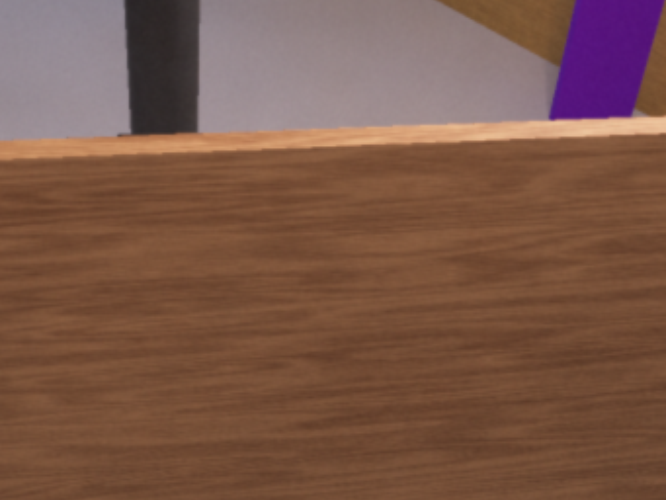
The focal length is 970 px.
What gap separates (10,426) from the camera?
0.61m

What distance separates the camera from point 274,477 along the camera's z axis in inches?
27.32

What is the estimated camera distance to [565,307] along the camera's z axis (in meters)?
0.65

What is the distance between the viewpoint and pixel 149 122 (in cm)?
111.6

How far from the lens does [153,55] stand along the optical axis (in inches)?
41.27

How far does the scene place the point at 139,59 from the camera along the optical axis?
1.06 meters

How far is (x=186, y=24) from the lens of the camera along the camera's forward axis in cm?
103.4
